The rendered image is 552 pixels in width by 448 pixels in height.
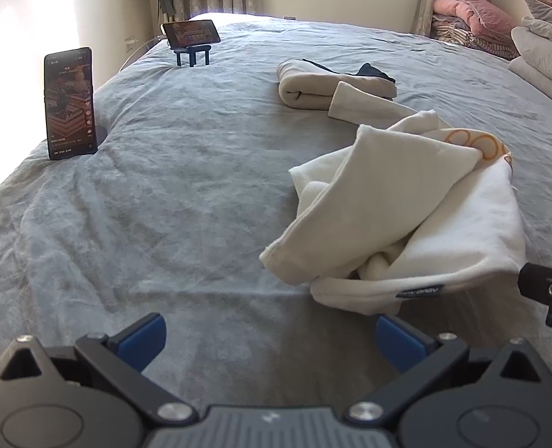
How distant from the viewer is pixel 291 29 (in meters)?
1.13

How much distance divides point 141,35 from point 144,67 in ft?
5.83

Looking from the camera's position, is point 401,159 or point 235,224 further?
point 235,224

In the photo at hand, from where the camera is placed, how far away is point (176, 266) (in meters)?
0.26

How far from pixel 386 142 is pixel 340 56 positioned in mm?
711

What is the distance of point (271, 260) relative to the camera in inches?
7.92

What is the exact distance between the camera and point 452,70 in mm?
847

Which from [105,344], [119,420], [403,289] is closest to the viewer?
[119,420]

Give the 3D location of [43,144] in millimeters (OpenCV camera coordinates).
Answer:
(-365, -130, 411)

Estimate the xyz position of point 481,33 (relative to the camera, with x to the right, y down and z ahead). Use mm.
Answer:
(1290, -1212, 1486)

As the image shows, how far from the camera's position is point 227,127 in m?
0.45

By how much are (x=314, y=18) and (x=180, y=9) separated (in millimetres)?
1008

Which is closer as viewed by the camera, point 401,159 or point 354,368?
point 354,368

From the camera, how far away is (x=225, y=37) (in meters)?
0.95

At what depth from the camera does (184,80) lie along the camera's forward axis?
23.63 inches

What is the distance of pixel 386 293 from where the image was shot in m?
0.18

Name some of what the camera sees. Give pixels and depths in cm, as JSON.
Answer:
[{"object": "soft grey fleece bedspread", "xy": [169, 211], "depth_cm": 31.0}]

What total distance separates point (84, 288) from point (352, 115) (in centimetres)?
40.2
